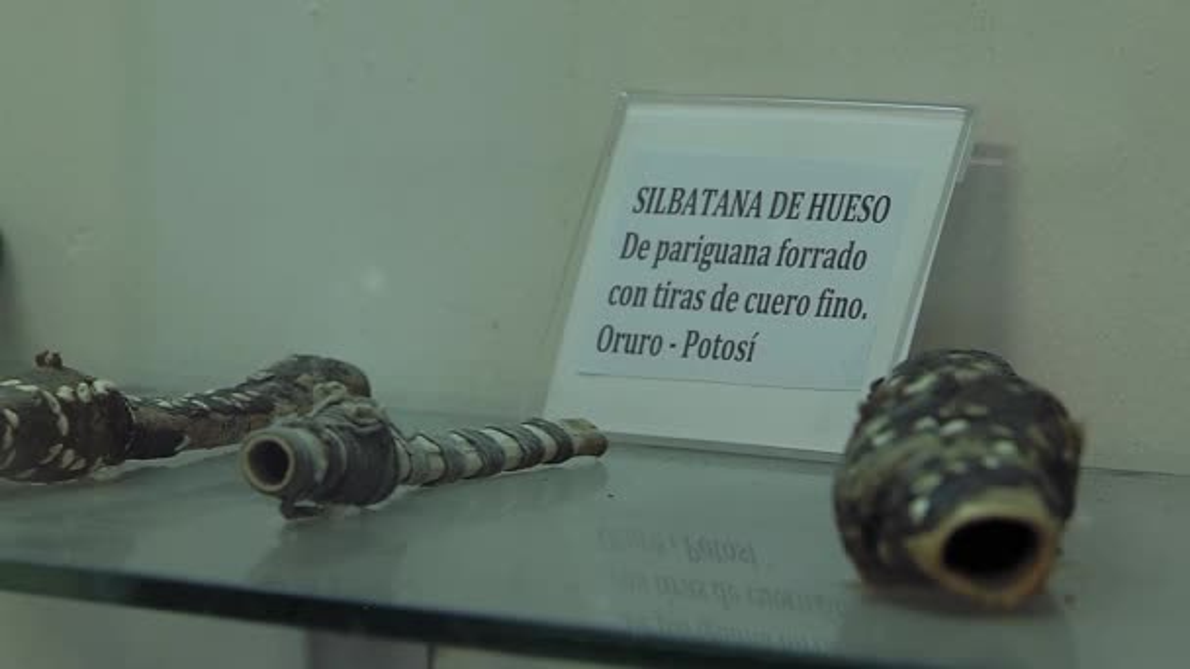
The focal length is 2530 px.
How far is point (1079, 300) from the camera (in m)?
0.889
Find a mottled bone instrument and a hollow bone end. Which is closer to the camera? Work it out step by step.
Mottled bone instrument: pixel (390, 454), depth ≈ 73.9 cm
Hollow bone end: pixel (991, 548), depth ≈ 62.6 cm
Depths: 62.6 < 73.9
Answer: hollow bone end
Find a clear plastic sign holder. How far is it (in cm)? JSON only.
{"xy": [750, 267], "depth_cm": 89.3}
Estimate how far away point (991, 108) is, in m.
0.893
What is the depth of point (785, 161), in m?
0.897
